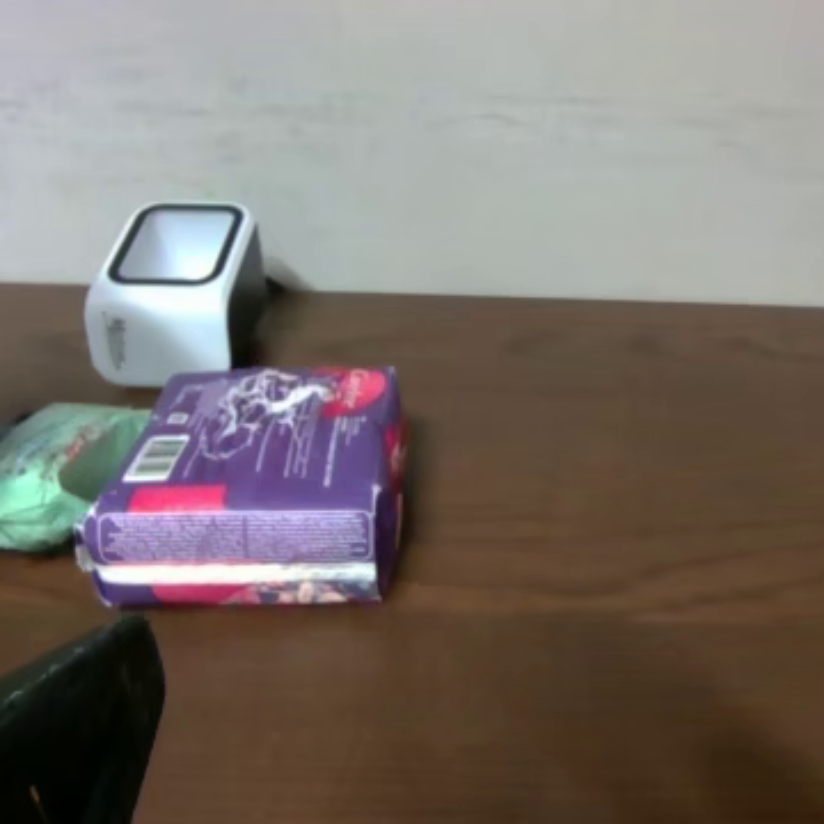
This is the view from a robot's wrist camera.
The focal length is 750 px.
Estimate the camera's range to the purple box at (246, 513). (Unit: cm) Number only. Answer: 29
How distant is the green packet from the gripper fingertips in cm? Number only. Answer: 31
For alignment with the purple box, would you move the gripper left or right? Answer: left
